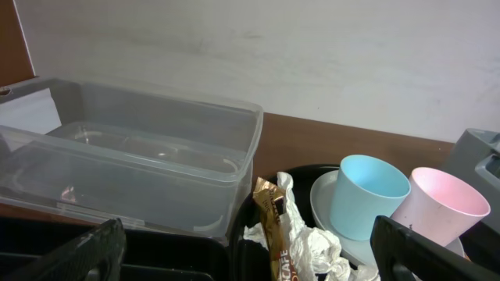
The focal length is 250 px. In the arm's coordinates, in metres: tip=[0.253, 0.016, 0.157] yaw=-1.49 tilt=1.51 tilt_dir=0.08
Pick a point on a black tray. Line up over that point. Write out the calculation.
Black tray: at (251, 268)
Where the gripper would land: below the image
Offset right in the image ~ 0.027 m
Offset up in the image ~ 0.094 m
Image right, in the arm's axes = (cos(yaw), sin(yaw)) = (cos(-1.49), sin(-1.49)) = (0.081, -0.997)
Image up, in the arm's axes = (-sin(yaw), cos(yaw)) = (0.997, 0.081)
Move = offset right * image right + offset up * image up = 0.027 * (0.081, -0.997) + 0.094 * (0.997, 0.081) = (0.096, -0.019) m
Target = tip + move = (0.253, 0.016) + (0.096, -0.019) = (0.349, -0.003) m
Distance to move = sqrt(0.096**2 + (-0.019)**2) = 0.098 m
Lined up before the move (within 0.02 m)? 0.098 >= 0.02, so no
